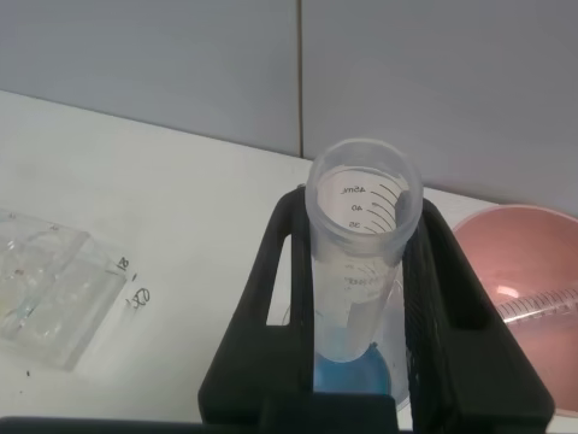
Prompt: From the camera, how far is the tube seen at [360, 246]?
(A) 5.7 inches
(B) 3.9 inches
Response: B

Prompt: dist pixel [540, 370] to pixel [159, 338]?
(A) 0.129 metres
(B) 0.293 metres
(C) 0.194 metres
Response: B

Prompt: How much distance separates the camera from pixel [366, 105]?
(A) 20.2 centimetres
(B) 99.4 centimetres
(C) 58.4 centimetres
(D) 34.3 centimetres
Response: D

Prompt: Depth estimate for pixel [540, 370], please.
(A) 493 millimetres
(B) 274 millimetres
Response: B

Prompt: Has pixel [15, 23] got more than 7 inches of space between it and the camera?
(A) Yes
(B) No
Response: A

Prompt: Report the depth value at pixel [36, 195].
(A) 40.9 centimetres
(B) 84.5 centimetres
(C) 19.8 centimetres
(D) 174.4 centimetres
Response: A

